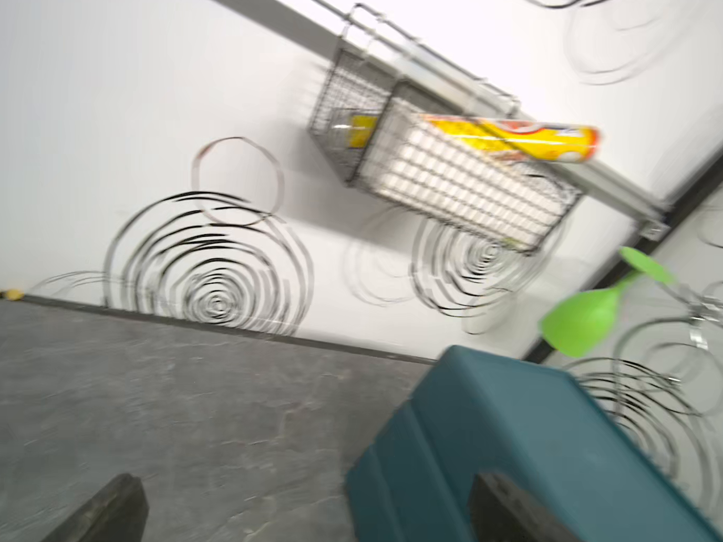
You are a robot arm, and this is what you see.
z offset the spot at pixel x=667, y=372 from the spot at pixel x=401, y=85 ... 32.7 centimetres
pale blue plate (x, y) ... not in the image
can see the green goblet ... yes
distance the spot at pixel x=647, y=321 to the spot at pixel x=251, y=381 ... 78.2 centimetres
